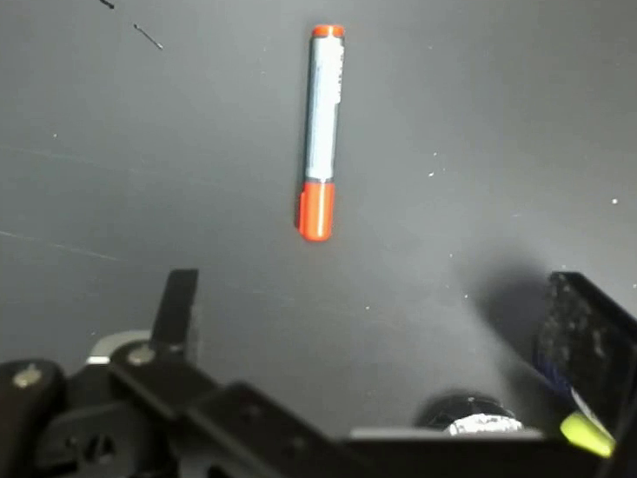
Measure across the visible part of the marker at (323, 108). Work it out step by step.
Actual size ≈ 13.2 cm
Edge pixels: (314, 240), (329, 25)
Size in pixels = sqrt((329 - 314)^2 + (240 - 25)^2) = 216 px
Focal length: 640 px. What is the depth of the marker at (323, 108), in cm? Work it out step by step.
Depth = focal length * actual size / size in pixels = 640 * 13.2 / 216 = 39.1 cm
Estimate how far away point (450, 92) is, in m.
0.40
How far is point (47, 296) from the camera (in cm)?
42.5
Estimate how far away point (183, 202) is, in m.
0.41
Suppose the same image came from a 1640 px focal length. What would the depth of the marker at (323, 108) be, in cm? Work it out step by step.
Depth = focal length * actual size / size in pixels = 1640 * 13.2 / 216 = 100.2 cm
